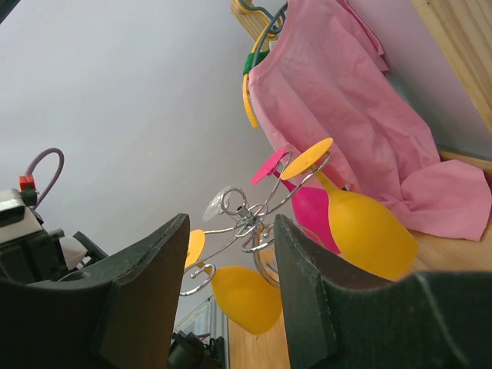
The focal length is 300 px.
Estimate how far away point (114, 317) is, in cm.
6.5
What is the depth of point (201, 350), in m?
0.647
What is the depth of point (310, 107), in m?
0.597
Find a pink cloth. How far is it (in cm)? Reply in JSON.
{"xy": [320, 88], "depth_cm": 60.3}
